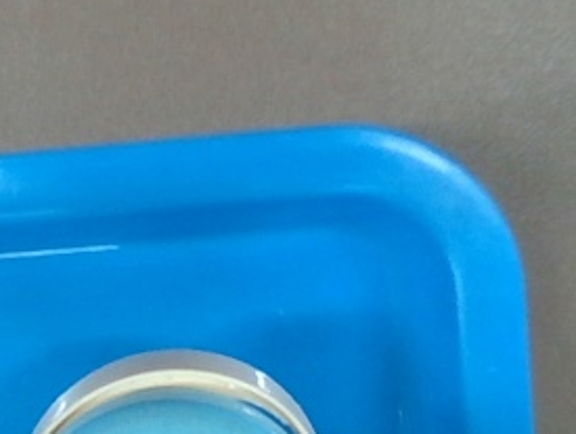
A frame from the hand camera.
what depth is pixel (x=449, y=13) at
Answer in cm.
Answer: 19.5 centimeters
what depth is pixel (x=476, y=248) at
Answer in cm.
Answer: 16.8 centimeters
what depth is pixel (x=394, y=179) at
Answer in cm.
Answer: 16.7 centimeters
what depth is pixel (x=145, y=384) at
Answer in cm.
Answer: 14.6 centimeters
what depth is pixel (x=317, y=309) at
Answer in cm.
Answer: 19.7 centimeters
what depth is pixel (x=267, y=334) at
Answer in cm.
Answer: 19.8 centimeters
